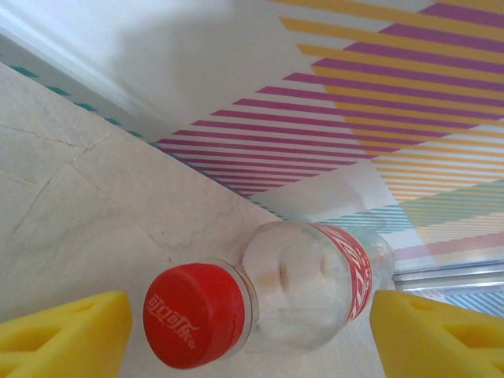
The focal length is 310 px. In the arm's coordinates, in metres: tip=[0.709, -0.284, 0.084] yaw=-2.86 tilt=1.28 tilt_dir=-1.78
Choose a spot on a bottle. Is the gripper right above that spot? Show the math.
Bottle: pixel (305, 279)
Where the gripper would land: (239, 308)
Gap right in the image ≈ 0.051 m
Gap up in the image ≈ 0.021 m
Image right, in the arm's axes = (cos(yaw), sin(yaw)) = (cos(-2.86), sin(-2.86)) = (-0.961, -0.278)
Image up, in the arm's axes = (-sin(yaw), cos(yaw)) = (0.278, -0.961)
Move = gap right × image right + gap up × image up = 0.051 × (-0.961, -0.278) + 0.021 × (0.278, -0.961) = (-0.043, -0.034) m
New position = tip + move = (0.709, -0.284) + (-0.043, -0.034) = (0.666, -0.318) m
Length of the move = √((-0.043)² + (-0.034)²) = 0.055 m
Lined up (within 0.02 m)? 0.055 ≥ 0.02, so no
